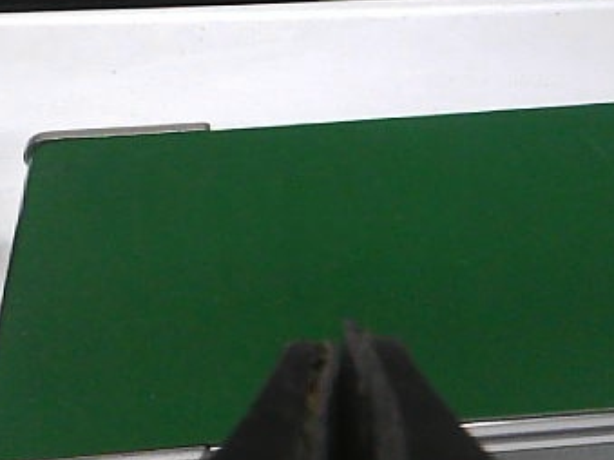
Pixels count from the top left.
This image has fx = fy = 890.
Q: So how far away from us is point (196,113) in this picture? (Unit: inches) Leave out the unit.
A: 19.7
Q: Point (549,343) closer than 18 inches to the lens? Answer yes or no.
A: yes
Q: Which sits further from the lens, point (388,459) or point (388,345)?
A: point (388,345)
Q: distance from camera to point (562,51)? (Unit: inches) Leave out the unit.
A: 20.8
Q: I need the actual distance from point (388,345) to point (196,113), not the on-screen one. (Unit: inches) Leave out the unit.
A: 15.7
Q: Point (393,75) is how far from the camera? (Unit: inches) Leave out the unit.
A: 20.4
